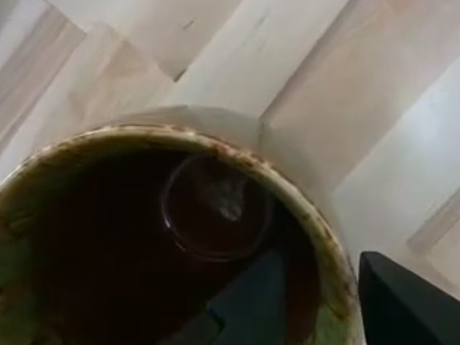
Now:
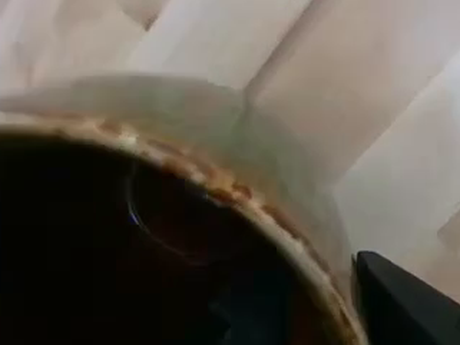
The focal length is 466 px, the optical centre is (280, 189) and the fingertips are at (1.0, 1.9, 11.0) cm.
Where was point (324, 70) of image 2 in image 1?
[320, 107]
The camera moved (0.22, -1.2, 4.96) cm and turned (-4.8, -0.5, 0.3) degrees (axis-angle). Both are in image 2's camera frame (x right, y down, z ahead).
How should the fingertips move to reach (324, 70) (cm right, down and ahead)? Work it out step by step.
In image 1: (320, 107)
Lens distortion: small
Corrected for the turn = (320, 107) rotated by (4.8, 0.5, -0.3) degrees = (324, 66)
Parallax in y = 66 - 70 = -4 px, too small to triangulate
Depth ≈ 19.4 cm
Right of the camera = (x - centre x) · depth / focal length = (324 - 280) · 19.4 / 466 = 1.8 cm
Down from the camera = (y - centre y) · depth / focal length = (70 - 189) · 19.4 / 466 = -5.0 cm
From the fingertips = (right, down, depth) - fingertips = (1.8, -5.0, 19.4) - (1.0, 1.9, 11.0) = (0.8, -6.9, 8.4) cm
Between the fingers? no
